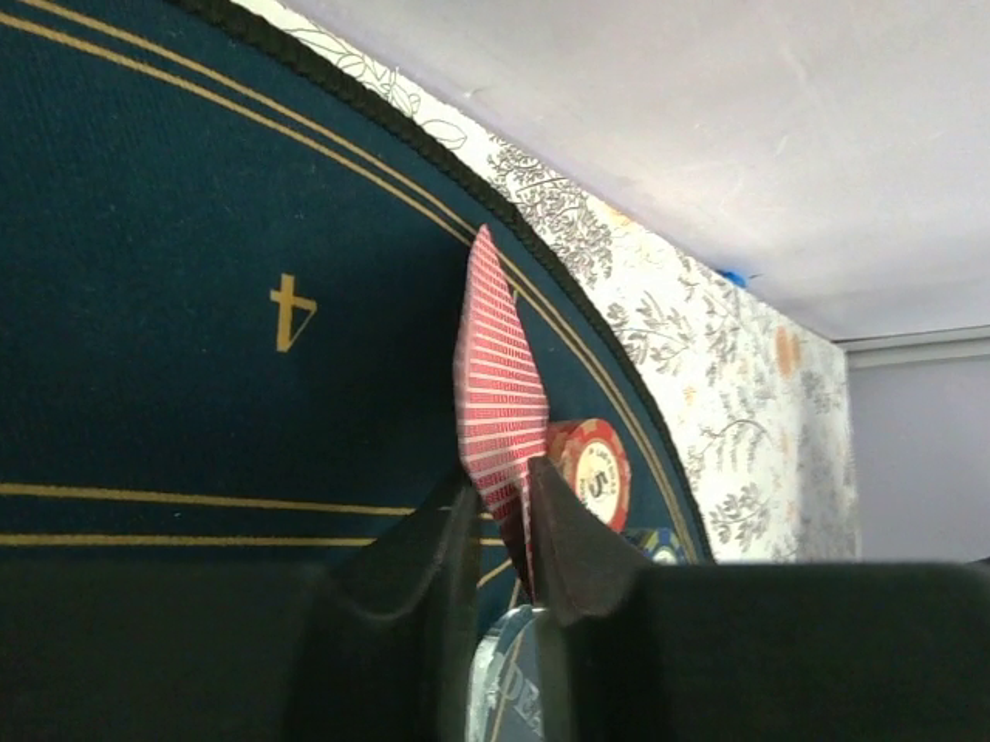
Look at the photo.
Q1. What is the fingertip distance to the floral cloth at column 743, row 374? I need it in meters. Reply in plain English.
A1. The separation between the fingertips and the floral cloth at column 743, row 374 measures 0.283 meters.

